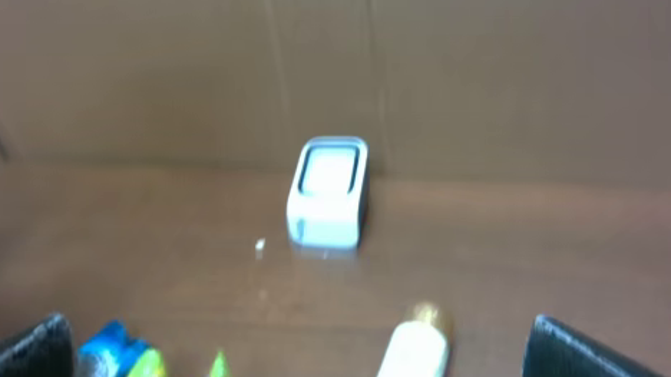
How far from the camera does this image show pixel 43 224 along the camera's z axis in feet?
2.36

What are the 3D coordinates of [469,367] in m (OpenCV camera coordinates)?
(0.119, 0.160, 0.433)

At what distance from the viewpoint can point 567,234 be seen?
1.815 ft

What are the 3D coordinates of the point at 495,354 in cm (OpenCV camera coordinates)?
(14.4, 15.1, 44.1)

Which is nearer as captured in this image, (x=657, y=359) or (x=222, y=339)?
(x=657, y=359)

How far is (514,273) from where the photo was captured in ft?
1.69

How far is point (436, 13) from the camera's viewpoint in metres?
0.55

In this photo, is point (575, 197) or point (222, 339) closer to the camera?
point (222, 339)

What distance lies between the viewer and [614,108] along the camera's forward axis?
55.4 cm

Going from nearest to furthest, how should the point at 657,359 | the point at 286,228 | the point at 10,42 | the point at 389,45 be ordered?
the point at 657,359 → the point at 389,45 → the point at 286,228 → the point at 10,42

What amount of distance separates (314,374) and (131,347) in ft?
0.64

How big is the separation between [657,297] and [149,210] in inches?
25.40

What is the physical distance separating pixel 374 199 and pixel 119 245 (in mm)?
369

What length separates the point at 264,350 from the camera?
0.47 m

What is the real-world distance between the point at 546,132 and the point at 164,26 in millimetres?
544

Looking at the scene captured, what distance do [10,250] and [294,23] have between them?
0.55 m

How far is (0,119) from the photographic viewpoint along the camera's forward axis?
2.924ft

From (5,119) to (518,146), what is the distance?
3.121ft

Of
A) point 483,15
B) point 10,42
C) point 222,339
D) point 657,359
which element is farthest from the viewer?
point 10,42

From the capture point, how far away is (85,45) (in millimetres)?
721

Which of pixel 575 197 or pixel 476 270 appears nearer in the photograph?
pixel 476 270

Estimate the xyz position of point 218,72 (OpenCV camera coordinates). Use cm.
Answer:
(-17.5, -17.4, 67.8)

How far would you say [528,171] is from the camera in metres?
0.63
